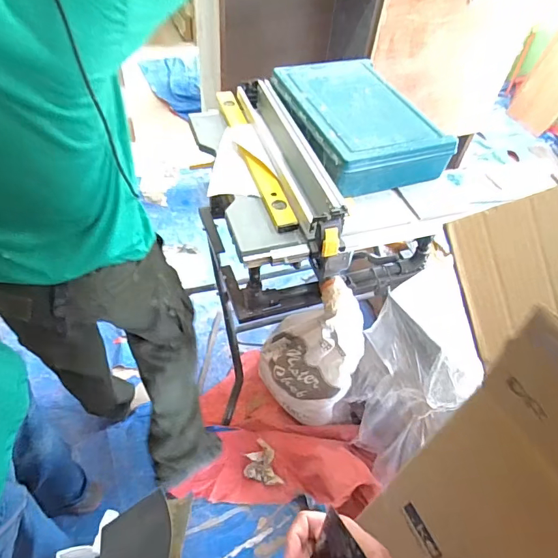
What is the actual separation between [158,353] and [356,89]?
2.976ft

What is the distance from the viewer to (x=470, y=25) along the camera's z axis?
6.404 ft

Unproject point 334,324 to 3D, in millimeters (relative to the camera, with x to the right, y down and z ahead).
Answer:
(148, 122, 1162)

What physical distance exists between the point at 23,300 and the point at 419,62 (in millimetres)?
1929

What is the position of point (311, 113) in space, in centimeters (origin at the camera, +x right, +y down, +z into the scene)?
(8.5, -42.6, 112.4)

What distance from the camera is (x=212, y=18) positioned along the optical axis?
1616mm

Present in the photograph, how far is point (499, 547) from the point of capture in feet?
1.338

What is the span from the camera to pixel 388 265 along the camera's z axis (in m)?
1.316

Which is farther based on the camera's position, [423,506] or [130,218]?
[130,218]

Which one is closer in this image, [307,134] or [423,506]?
[423,506]

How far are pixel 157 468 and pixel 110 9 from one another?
1101 mm

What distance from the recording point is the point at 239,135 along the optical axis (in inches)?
46.89

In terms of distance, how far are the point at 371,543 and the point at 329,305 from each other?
0.797m

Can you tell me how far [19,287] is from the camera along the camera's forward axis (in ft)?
2.701

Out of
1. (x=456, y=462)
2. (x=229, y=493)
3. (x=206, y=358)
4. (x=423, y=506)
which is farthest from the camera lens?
(x=206, y=358)

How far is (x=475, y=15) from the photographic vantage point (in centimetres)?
191.3

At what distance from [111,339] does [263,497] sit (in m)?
0.814

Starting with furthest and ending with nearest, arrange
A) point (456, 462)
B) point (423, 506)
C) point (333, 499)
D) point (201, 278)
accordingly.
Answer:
point (201, 278), point (333, 499), point (423, 506), point (456, 462)

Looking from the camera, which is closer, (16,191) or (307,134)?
(16,191)

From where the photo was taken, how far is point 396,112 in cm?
114.1

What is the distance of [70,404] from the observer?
5.062 feet

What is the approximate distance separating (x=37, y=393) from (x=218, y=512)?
734 millimetres

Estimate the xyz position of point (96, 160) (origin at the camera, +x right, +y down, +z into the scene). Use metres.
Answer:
(-0.294, -0.191, 0.704)
